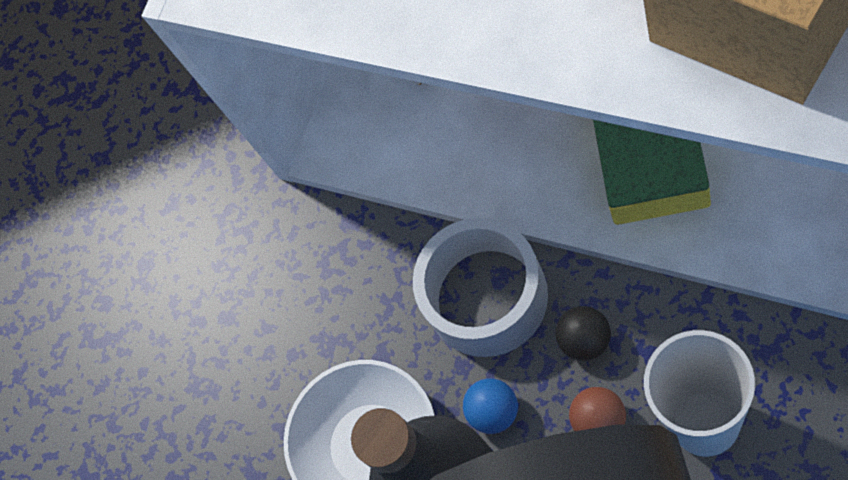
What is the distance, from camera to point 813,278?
0.92 meters

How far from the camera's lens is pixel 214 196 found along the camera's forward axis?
1.08 metres

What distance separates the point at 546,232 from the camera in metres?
0.98

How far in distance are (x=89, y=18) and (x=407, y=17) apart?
0.49 meters

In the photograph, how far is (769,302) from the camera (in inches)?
36.83

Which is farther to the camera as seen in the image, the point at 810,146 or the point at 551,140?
the point at 551,140

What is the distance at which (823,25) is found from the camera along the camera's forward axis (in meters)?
0.65

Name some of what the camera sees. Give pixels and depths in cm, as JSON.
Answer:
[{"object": "ball", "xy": [490, 406], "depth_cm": 91.6}]

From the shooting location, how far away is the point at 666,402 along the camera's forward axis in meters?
0.88

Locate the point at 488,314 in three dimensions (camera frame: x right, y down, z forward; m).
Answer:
(0.049, 0.056, 0.982)

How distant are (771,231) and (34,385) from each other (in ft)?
1.94

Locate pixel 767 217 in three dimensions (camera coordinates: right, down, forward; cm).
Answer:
(25.0, -1.6, 94.6)

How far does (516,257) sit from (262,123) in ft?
0.72

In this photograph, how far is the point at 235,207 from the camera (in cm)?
106.7

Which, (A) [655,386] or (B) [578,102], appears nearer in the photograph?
(B) [578,102]

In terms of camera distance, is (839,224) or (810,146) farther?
(839,224)

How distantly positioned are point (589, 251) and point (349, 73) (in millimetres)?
257

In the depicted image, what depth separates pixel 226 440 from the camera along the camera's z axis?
99.6cm
